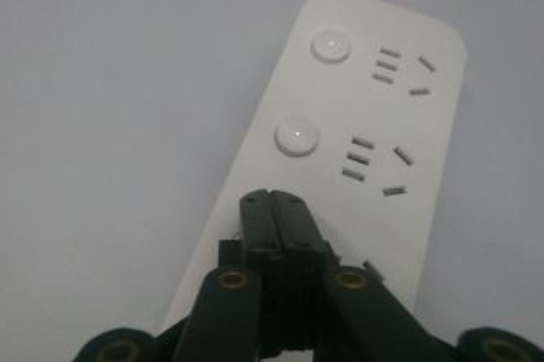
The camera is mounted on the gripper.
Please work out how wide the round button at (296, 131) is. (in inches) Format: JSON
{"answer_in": 0.6}
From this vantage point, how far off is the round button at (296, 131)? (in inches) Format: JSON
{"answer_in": 4.8}
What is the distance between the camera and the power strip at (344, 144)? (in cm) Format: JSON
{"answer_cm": 12.2}
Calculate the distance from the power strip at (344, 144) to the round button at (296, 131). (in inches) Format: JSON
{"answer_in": 0.7}
